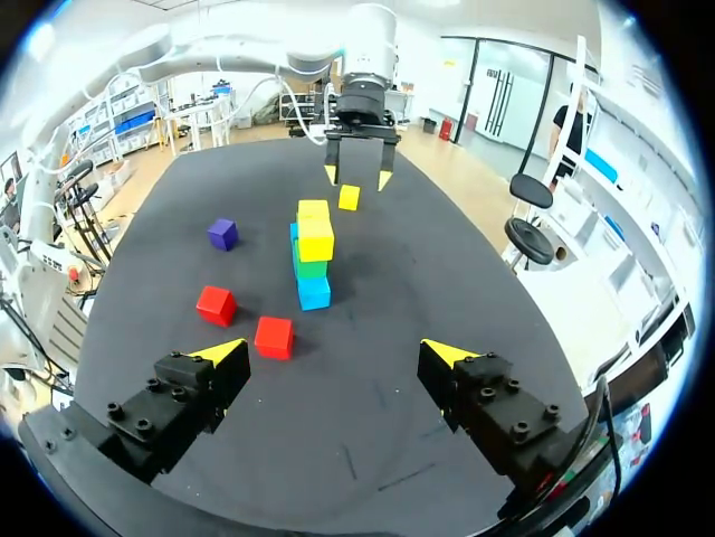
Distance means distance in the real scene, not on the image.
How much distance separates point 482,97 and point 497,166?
131.3cm

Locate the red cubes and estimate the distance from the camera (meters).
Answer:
(215, 303), 0.210 meters

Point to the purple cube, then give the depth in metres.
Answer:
(221, 234), 0.282 metres

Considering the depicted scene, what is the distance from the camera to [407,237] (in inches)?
14.11

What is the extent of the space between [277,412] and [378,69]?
47.4 cm

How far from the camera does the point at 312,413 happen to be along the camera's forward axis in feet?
0.577

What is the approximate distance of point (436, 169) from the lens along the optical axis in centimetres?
258.9

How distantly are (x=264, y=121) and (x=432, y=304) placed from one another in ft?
13.318

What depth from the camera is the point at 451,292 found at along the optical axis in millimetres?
288

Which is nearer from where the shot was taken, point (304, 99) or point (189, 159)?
point (189, 159)

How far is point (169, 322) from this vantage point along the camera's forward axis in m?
0.214

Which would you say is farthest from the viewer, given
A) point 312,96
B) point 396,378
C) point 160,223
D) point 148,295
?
point 312,96

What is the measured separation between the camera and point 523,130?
250.3cm

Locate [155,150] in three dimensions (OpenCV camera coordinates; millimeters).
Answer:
(-3080, -1818, 2662)

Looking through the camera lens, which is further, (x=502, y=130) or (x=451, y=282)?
(x=502, y=130)

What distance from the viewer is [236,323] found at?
23.0cm

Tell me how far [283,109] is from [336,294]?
144.06 inches

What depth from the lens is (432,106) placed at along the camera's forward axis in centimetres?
379.0

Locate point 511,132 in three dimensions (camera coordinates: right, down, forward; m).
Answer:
(2.775, -2.107, 2.716)
